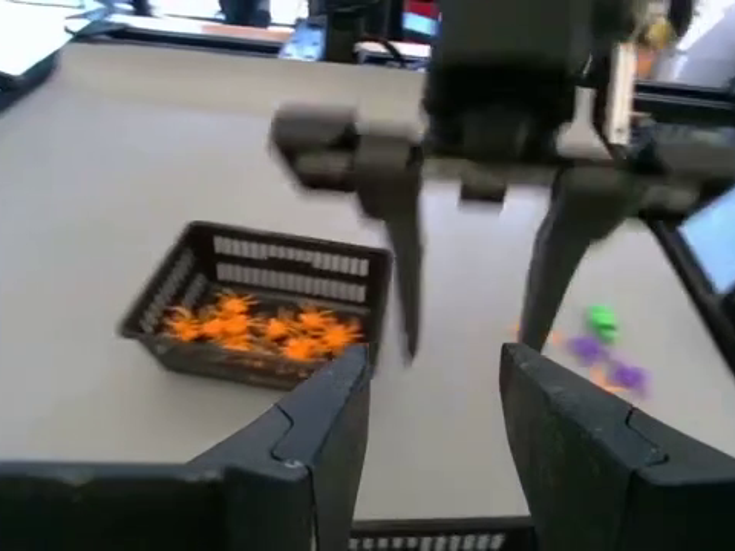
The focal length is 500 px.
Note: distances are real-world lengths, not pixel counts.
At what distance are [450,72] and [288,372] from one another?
20.1 centimetres

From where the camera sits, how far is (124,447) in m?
0.291

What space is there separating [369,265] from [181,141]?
12.08 inches

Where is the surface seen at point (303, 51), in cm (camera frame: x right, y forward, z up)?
(-8.9, 69.4, 31.3)

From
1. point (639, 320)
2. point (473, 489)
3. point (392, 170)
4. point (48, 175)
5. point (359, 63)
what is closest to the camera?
point (392, 170)

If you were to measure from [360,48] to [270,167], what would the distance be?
10.83 inches

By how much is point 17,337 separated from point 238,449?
1.176 feet

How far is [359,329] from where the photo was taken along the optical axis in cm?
35.8

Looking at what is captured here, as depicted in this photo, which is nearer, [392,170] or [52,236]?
[392,170]

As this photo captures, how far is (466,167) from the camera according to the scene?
0.200 metres

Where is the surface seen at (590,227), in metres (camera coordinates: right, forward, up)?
(0.086, 0.190, 0.019)

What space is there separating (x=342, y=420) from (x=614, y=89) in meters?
0.683

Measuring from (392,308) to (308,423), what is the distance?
0.323 meters

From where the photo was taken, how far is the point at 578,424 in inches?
2.62

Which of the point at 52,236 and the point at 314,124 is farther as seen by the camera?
the point at 52,236

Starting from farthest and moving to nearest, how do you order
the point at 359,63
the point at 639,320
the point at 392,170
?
the point at 359,63 → the point at 639,320 → the point at 392,170

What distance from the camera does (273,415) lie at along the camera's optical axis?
7.1cm

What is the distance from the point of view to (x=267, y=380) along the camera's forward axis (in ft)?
1.031

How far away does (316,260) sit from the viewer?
0.363 metres

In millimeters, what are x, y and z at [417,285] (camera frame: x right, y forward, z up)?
(21, 211, -4)

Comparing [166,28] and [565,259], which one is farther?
[166,28]

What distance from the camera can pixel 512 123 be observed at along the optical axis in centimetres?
18.4

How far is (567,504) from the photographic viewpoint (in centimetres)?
7.0
